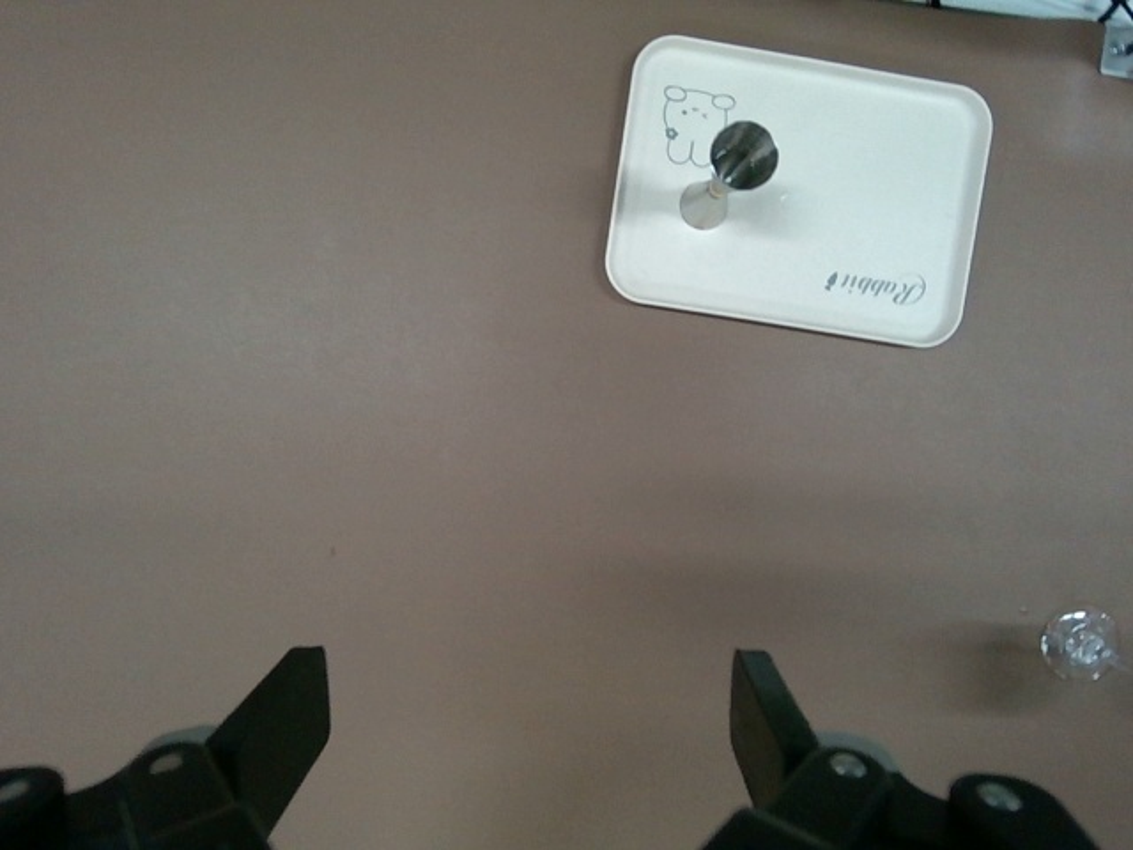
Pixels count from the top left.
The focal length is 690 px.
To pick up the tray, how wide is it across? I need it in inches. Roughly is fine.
The tray measures 12 inches across.

